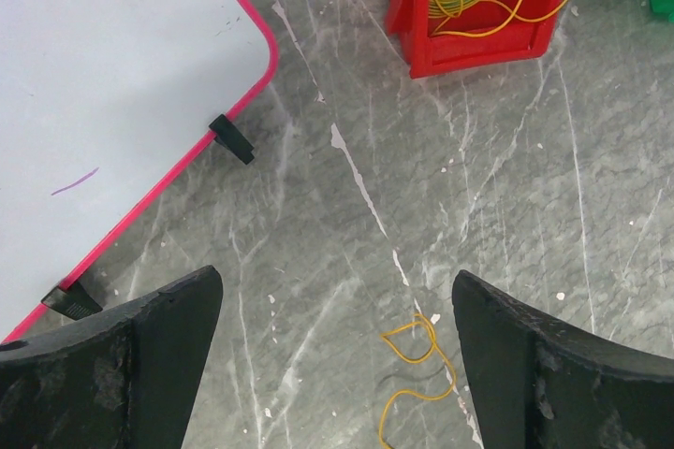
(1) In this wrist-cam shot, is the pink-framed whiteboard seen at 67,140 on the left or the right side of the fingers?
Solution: Aligning the TCP with the pink-framed whiteboard seen at 67,140 requires a shift to the left.
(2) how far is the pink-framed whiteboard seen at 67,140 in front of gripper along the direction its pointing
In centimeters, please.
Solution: Along the tool axis, the pink-framed whiteboard seen at 67,140 sits beyond the tool tip by 10.3 centimeters.
